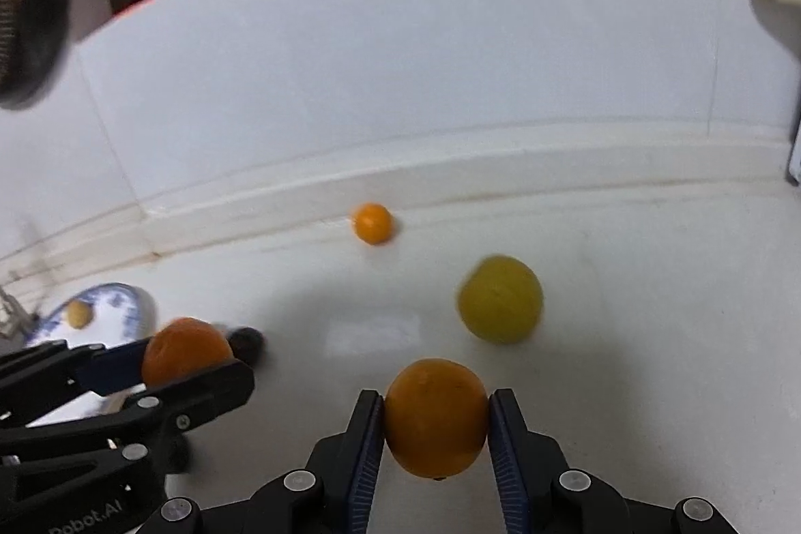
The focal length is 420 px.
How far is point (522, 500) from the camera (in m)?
0.07
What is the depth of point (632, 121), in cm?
33.1
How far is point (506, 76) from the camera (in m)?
0.30
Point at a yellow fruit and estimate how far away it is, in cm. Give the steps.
Position in the image: (499, 301)
Edges: (477, 336), (527, 266)
Size in pixels = sqrt((527 - 477)^2 + (336 - 266)^2) = 86 px
True size ≈ 4.7 cm
Depth = focal length * true size / size in pixels = 420 * 4.7 / 86 = 23.0 cm
